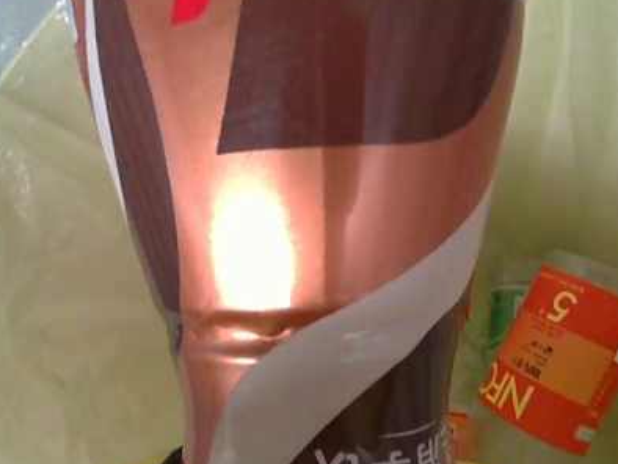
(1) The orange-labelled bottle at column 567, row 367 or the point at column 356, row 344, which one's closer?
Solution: the point at column 356, row 344
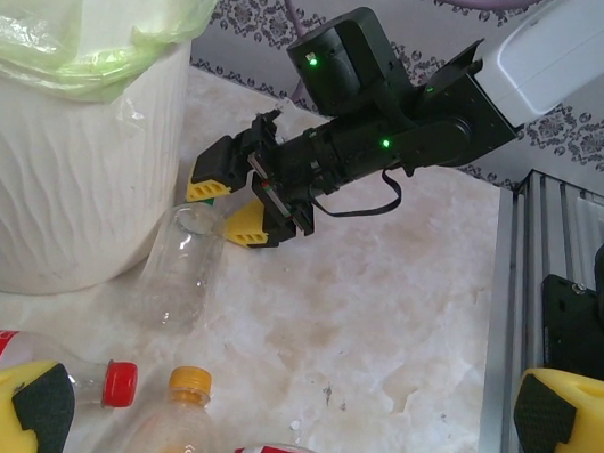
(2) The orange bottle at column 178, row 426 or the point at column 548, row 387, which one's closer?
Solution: the point at column 548, row 387
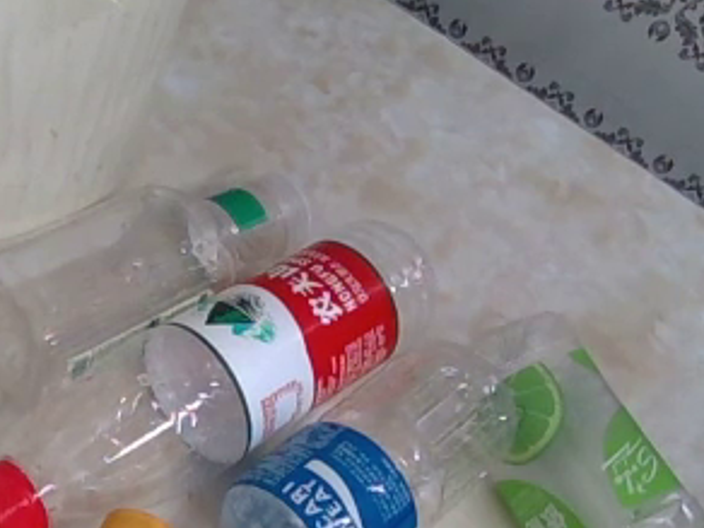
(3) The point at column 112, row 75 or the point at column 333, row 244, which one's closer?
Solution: the point at column 112, row 75
